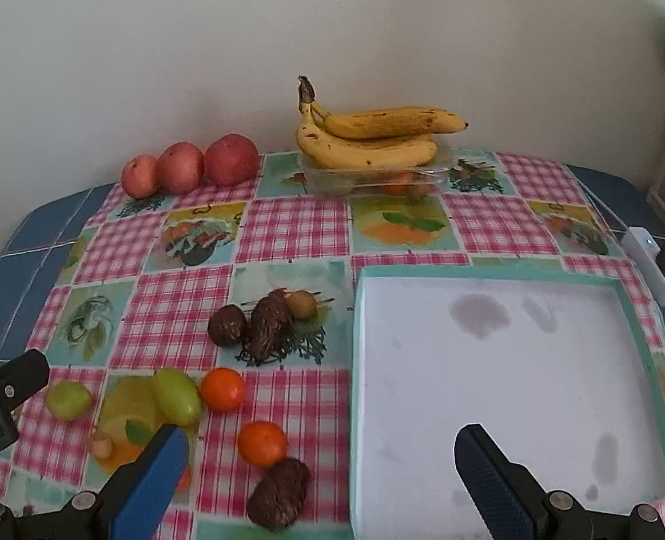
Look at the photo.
Guess how far point <521, 332> is from the lens.
Answer:
29.1 cm.
Compute the depth of point <62, 179> in camera coordinates.
Answer:
55.1 cm.
Measured from the camera, is point <28, 446> farther than point <579, 154>?
Answer:
No.
